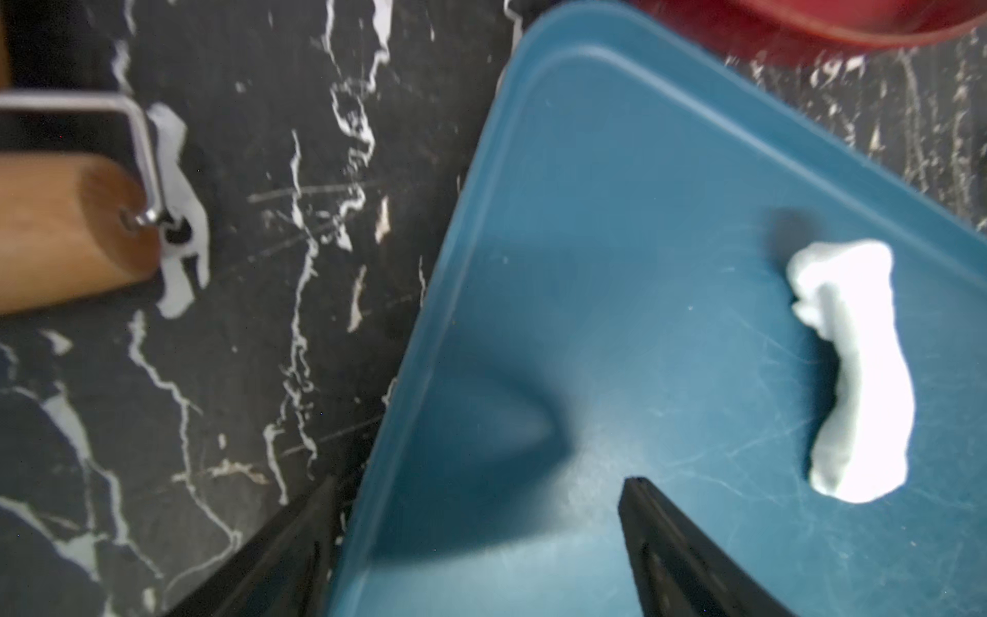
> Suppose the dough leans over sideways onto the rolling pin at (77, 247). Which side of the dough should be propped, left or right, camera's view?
Left
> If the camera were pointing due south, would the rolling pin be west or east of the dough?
East
